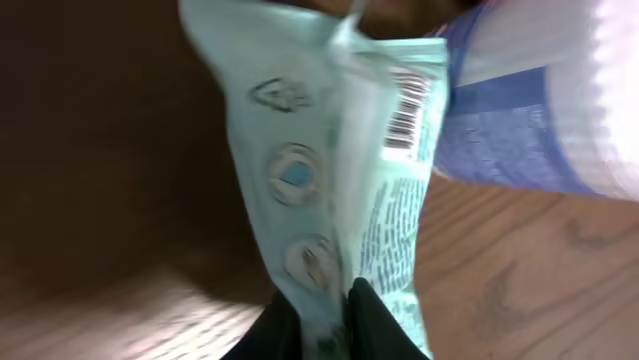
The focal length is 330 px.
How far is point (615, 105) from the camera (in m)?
0.076
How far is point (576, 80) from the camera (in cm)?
8.0
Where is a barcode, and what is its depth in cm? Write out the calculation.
Pixel: (402, 134)
Edges: (403, 158), (411, 71)
Apparent size = sqrt((411 - 403)^2 + (158 - 71)^2) = 87 px
Real size: about 3.0 cm
Depth = focal length * real size / apparent size = 330 * 3.0 / 87 = 11.4 cm
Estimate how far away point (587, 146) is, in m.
0.083
